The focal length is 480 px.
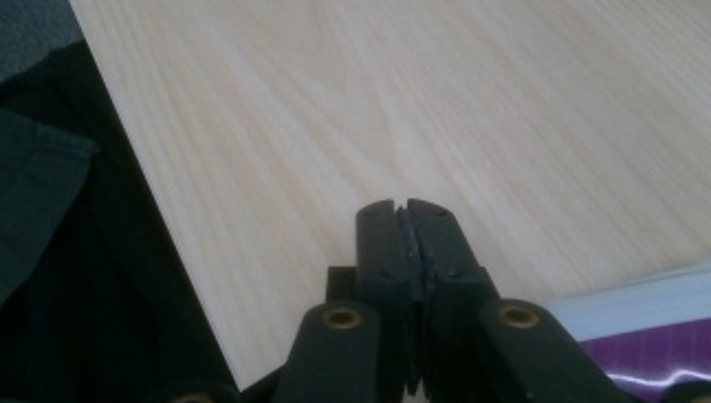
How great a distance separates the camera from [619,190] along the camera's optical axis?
0.411 ft

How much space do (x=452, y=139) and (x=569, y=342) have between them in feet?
0.265

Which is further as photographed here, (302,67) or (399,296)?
(302,67)

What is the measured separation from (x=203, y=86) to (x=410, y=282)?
0.351ft

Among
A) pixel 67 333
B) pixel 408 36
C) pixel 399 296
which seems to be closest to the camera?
pixel 399 296

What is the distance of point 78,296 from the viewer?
0.752ft

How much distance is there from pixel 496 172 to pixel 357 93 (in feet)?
0.155

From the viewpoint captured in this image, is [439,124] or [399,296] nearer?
[399,296]

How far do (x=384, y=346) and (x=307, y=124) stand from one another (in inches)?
3.28

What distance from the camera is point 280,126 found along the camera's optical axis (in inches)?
5.68

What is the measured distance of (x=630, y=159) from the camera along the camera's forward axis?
128mm

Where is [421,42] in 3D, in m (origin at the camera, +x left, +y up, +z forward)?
(-0.020, 0.049, 0.148)

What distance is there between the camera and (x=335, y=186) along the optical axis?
13.5 cm

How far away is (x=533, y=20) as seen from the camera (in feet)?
0.479

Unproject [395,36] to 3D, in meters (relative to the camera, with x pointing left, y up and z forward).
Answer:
(-0.012, 0.052, 0.150)

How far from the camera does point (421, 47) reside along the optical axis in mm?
148

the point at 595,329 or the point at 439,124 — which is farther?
the point at 439,124

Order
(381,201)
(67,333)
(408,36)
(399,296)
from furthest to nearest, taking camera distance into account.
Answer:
(67,333) → (408,36) → (381,201) → (399,296)

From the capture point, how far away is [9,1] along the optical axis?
945 mm

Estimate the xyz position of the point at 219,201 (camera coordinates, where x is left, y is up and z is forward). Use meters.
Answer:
(0.039, 0.000, 0.138)

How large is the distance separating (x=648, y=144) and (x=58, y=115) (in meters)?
0.269

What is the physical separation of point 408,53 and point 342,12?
0.090ft

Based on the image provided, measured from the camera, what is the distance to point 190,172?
14.3cm
